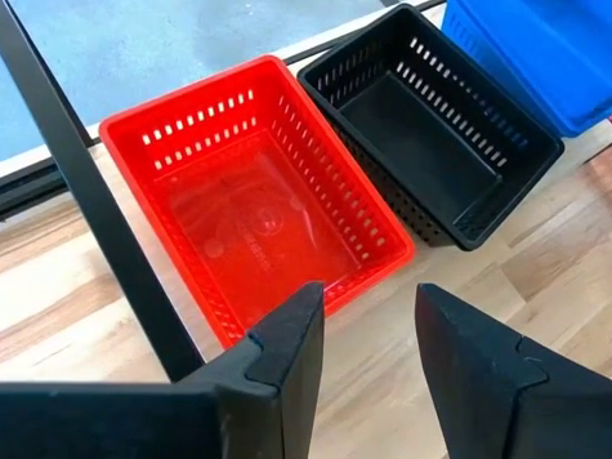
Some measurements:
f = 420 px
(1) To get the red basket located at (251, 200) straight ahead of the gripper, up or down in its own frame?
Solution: down
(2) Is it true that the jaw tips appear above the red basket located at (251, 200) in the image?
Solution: no
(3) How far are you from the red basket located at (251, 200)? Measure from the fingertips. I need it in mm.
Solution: 199
